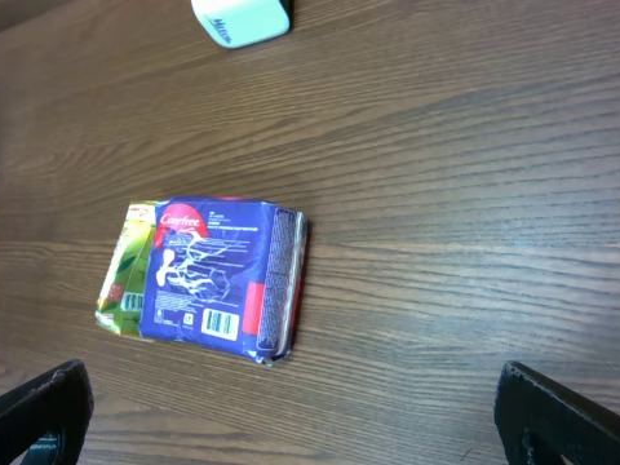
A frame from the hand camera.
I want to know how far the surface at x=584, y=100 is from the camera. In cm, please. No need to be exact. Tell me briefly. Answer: Along the camera's viewing axis, the surface at x=584, y=100 is 29 centimetres out.
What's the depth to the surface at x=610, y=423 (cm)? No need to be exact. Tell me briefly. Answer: From where the picture was taken, the surface at x=610, y=423 is about 7 centimetres away.
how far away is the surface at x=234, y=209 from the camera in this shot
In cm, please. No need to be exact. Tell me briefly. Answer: The surface at x=234, y=209 lies at roughly 33 centimetres from the camera.
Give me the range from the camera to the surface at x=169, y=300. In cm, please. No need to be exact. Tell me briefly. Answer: The z-distance from the camera to the surface at x=169, y=300 is 34 centimetres.
